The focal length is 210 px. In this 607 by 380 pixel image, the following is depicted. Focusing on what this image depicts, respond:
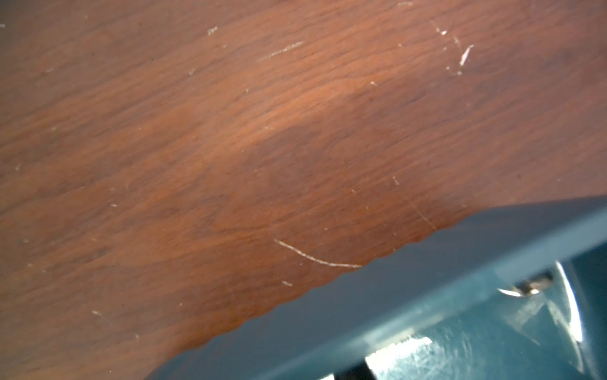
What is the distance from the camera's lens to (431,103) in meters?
0.104

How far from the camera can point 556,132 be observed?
0.348ft

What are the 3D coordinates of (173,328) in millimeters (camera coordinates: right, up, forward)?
(-63, -54, 102)

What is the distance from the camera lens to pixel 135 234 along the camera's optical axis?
10.0 cm

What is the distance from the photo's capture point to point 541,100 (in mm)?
106

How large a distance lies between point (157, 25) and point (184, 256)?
0.101 m

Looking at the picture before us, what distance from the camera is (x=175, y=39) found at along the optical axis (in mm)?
99

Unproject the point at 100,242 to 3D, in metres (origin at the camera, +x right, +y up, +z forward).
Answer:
(-0.095, -0.015, 0.100)

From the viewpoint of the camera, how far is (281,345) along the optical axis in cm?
8.0

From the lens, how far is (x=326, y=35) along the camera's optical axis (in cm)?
10.1

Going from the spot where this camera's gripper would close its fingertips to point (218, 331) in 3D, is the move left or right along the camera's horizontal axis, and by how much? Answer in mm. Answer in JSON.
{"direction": "left", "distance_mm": 41}

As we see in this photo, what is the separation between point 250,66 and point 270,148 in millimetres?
37

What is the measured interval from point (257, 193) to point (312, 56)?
0.218 ft

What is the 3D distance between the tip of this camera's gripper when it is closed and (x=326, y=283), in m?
0.021

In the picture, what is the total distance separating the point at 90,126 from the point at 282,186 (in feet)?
0.301

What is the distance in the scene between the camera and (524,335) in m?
0.103

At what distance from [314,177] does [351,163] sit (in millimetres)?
19

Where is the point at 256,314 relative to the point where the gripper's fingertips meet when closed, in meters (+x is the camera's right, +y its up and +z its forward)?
(-0.023, 0.002, 0.007)

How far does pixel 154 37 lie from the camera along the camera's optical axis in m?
0.099

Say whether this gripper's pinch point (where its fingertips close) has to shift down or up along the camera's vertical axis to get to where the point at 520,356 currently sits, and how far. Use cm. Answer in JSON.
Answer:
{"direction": "down", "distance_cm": 1.8}

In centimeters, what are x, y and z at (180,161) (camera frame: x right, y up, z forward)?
(-5.8, 2.0, 10.0)

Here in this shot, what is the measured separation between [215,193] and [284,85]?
5.8 centimetres
